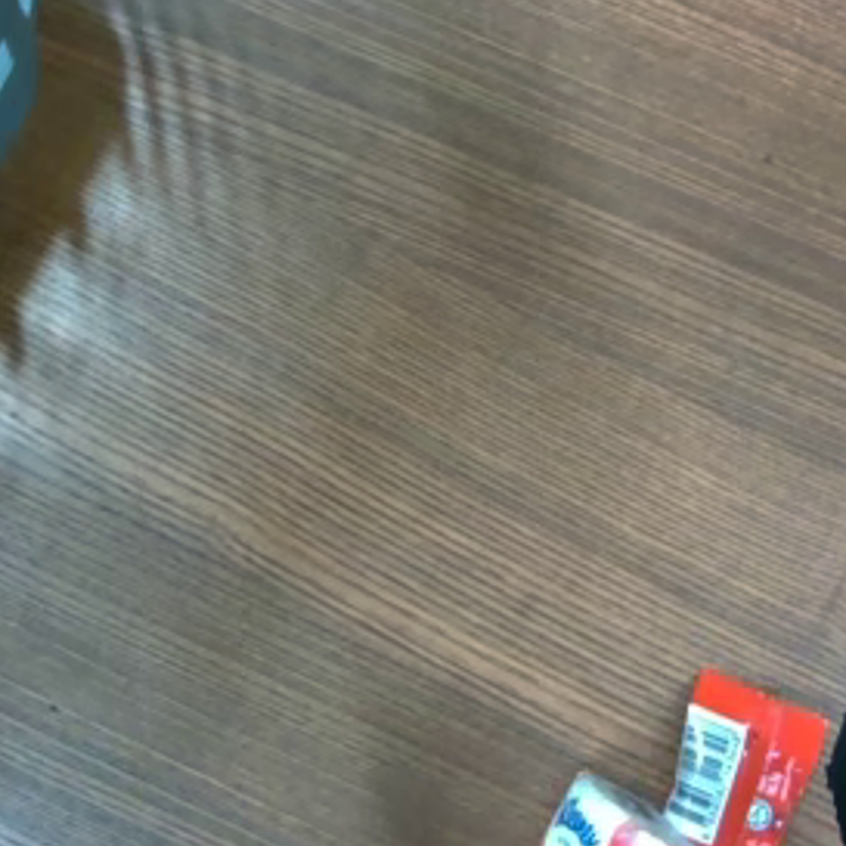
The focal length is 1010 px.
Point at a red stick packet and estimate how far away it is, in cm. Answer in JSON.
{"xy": [751, 751], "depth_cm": 27.0}
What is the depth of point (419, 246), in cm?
29.1
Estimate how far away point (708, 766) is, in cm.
26.9
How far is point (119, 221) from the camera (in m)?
0.29
